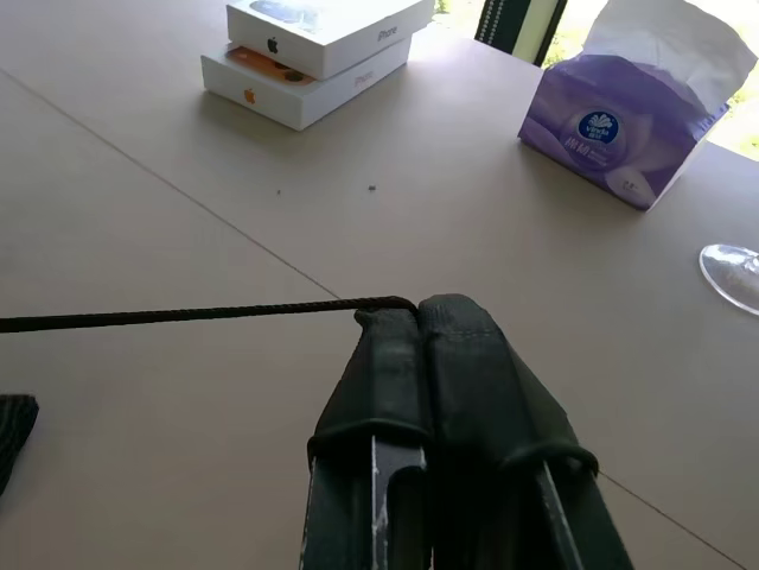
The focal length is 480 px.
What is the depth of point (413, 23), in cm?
45.4
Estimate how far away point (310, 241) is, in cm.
28.3
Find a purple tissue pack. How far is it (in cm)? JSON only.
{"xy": [625, 124], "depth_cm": 35.7}
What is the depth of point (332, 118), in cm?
38.2
